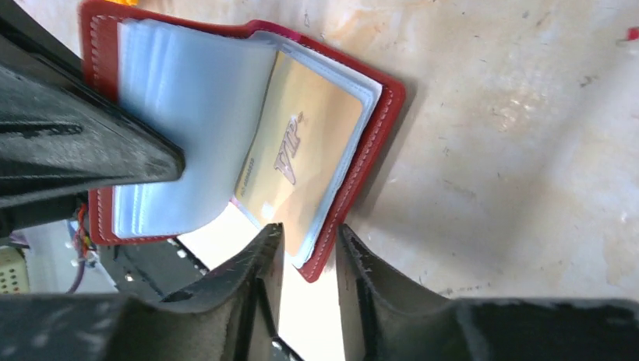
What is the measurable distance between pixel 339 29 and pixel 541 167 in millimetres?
93

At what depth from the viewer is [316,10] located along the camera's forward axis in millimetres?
148

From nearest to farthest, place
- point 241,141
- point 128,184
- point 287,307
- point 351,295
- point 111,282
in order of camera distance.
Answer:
point 351,295
point 128,184
point 241,141
point 287,307
point 111,282

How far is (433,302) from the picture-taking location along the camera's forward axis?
2.69 inches

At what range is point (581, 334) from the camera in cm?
3.2

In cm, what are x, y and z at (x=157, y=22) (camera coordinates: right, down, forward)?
(-5.3, -5.2, 11.0)

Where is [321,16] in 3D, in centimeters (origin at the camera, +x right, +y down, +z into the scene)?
(0.1, -7.1, 14.7)

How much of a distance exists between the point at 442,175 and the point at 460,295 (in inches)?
1.89

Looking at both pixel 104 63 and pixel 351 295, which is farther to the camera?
pixel 104 63

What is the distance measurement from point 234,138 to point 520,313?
0.137 m

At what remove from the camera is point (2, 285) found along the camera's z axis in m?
0.629

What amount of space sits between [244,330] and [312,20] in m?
0.132

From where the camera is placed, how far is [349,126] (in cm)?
13.3

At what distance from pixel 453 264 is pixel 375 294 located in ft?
0.230

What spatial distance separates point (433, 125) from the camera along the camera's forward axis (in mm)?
126

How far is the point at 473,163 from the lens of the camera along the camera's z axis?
0.120 m

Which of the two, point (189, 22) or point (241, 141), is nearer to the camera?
point (189, 22)

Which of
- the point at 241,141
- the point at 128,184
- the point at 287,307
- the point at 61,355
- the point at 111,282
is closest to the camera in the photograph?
the point at 61,355

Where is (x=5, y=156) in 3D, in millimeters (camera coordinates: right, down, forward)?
(-104, -8, 110)

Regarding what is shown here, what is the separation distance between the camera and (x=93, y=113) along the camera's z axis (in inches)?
4.30

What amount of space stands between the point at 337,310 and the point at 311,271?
0.029m

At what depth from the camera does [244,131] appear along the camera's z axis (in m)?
0.156

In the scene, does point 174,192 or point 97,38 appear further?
point 174,192
